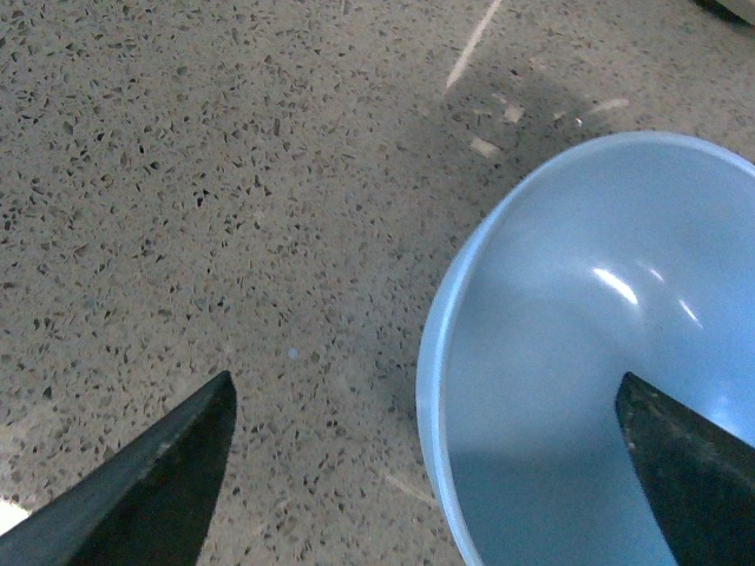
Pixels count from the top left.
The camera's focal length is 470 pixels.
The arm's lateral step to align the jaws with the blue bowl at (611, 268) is 79 millimetres right.
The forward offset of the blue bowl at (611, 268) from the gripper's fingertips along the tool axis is 79 millimetres.
